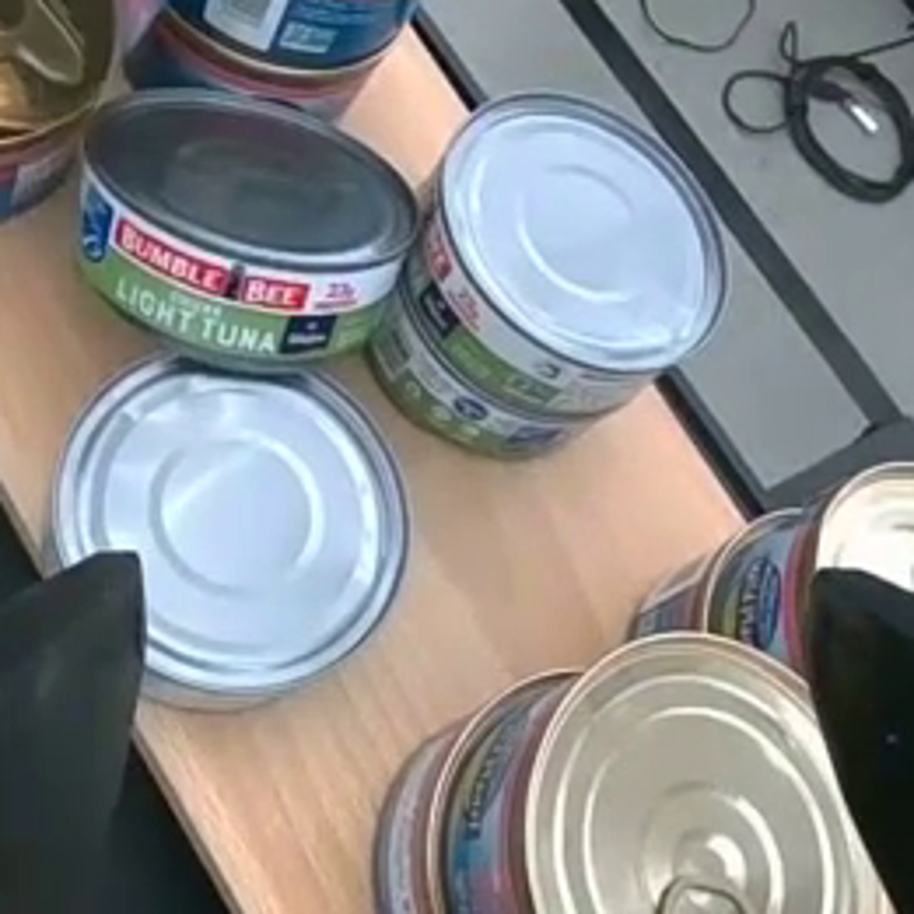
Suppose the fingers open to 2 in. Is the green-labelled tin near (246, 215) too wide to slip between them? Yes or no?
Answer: Yes
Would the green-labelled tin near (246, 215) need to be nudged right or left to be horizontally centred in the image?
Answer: right
